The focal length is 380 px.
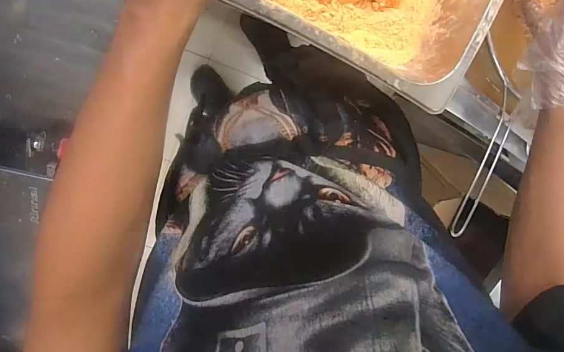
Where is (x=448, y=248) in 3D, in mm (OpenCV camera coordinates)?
(124, 54, 261)

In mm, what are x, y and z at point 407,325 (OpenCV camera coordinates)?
(45, 53, 123)

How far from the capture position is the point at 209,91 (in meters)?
1.248

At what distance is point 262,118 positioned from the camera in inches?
14.34

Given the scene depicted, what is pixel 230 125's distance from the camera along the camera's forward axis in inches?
14.61

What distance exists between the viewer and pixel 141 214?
26.7 centimetres

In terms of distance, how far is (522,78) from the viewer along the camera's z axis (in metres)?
0.365

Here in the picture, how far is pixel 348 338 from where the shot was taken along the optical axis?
119 millimetres

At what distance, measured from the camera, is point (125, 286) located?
25.3 cm

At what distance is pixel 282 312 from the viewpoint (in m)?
0.148

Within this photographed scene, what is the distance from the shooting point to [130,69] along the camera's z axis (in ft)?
0.778
